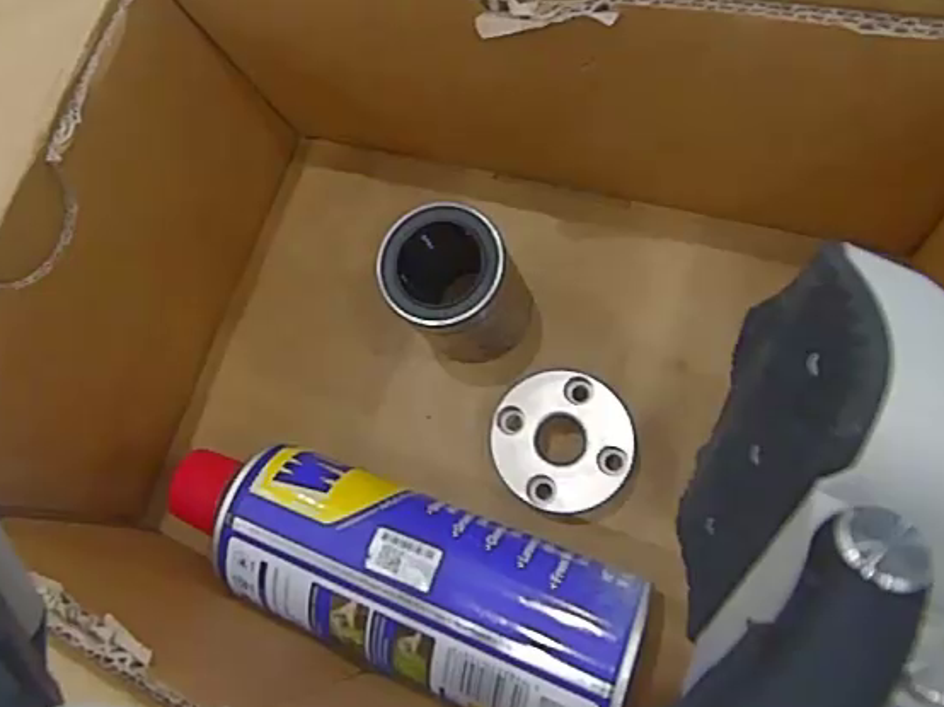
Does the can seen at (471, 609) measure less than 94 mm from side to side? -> yes
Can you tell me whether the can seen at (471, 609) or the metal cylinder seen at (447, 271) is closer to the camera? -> the can
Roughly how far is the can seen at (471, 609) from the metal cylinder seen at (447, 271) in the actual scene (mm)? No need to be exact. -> approximately 129 mm
